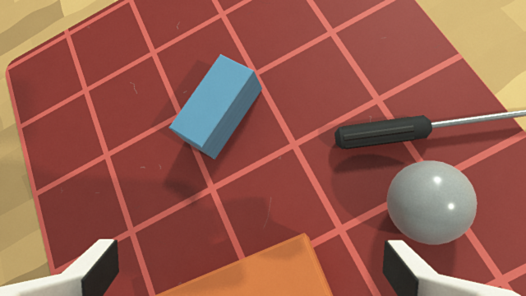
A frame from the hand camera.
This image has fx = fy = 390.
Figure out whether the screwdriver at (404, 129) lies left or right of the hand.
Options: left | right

right

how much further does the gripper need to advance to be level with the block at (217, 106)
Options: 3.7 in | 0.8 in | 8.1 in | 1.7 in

3.7 in

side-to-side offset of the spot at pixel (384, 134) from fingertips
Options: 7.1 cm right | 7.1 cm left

7.1 cm right

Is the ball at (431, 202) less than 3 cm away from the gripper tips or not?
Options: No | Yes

No

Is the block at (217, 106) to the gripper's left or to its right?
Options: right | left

left

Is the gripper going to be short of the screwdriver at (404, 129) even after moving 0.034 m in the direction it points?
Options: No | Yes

Yes

